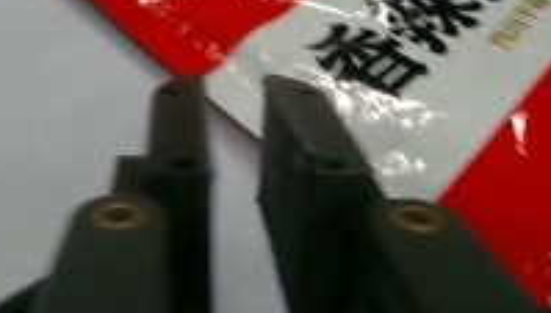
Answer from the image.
<question>Range to the red sauce packet at x=491, y=18, in metres? Reply in plain English.</question>
<answer>The red sauce packet at x=491, y=18 appears at a camera distance of 0.172 metres.</answer>
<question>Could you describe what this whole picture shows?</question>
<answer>Two dark gripper fingers reach into the view from the bottom, with a gap between them. Beyond them, a shiny red and silvery-white packet with bold black East Asian characters lies on a pale, plain surface.</answer>
<question>Camera distance of the point at x=233, y=234, in metres? Reply in plain English.</question>
<answer>The point at x=233, y=234 is at a depth of 0.137 metres.</answer>
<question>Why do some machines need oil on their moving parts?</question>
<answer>Oil reduces friction between the moving parts, so they wear less and stay cooler.</answer>
<question>Camera-to-point at x=70, y=267 range, in metres? Reply in plain English.</question>
<answer>The range from the camera to the point at x=70, y=267 is 0.065 metres.</answer>
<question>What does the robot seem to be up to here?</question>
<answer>It seems to be reaching toward the packet with its gripper open, perhaps to pick it up.</answer>
<question>From where the camera is, is the point at x=125, y=90 the more distant one compared to the point at x=308, y=186? (yes/no)</question>
<answer>yes</answer>
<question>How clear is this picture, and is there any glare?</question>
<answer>The picture is rather blurry, and bright glare shows on the shiny wrapping.</answer>
